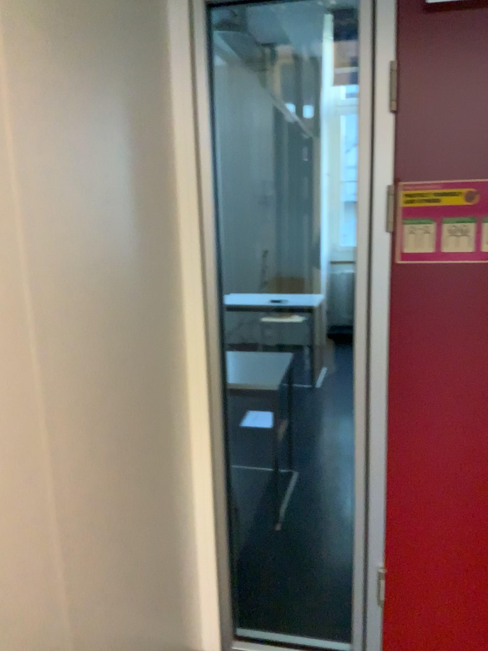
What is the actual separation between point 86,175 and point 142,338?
441 millimetres

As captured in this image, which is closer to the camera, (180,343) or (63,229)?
(63,229)

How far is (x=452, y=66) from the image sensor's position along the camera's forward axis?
135cm

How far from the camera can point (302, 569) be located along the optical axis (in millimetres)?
2391

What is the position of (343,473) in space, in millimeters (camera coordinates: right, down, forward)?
(598, 922, 3260)

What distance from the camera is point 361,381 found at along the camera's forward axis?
1.56 metres

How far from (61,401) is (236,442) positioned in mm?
2762

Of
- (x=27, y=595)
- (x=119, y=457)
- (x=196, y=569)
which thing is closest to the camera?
(x=27, y=595)

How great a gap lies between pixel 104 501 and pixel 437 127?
120 cm

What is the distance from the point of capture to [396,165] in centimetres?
142

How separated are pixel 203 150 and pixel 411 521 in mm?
1246

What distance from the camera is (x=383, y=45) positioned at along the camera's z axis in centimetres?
137

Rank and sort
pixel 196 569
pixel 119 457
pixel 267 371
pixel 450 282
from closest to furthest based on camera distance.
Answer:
pixel 119 457 → pixel 450 282 → pixel 196 569 → pixel 267 371

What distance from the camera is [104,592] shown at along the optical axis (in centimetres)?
117

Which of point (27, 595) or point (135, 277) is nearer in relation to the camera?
point (27, 595)

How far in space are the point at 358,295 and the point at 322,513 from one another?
1673 millimetres

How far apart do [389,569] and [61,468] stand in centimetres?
113

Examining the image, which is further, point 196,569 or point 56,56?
point 196,569

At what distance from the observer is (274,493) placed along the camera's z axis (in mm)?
3039

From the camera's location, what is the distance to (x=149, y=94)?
1379mm

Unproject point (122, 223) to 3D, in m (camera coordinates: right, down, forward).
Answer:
(-0.27, -0.21, 1.24)

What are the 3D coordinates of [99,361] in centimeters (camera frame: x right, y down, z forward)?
(-30, 9, 114)

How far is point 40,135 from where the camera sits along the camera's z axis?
0.92m
